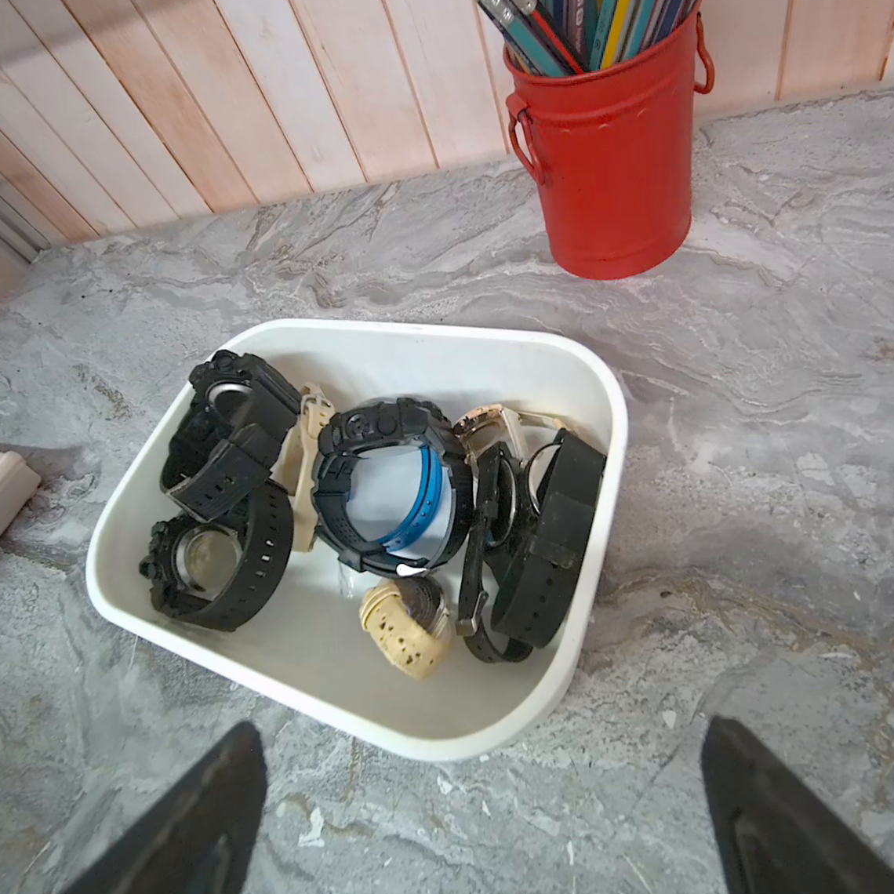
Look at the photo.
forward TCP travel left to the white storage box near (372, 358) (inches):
8.9
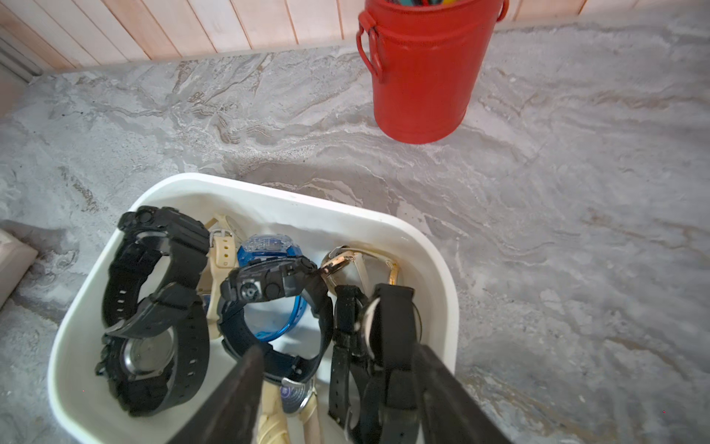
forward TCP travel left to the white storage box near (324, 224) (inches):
3.8
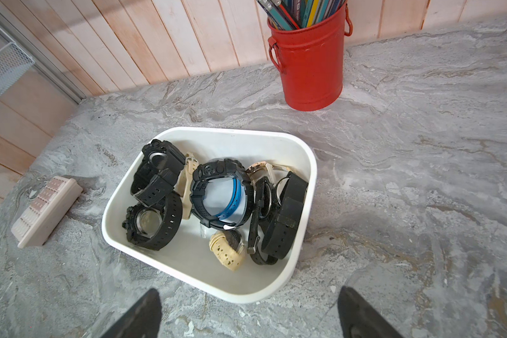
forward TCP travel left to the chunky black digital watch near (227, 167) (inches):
6.5
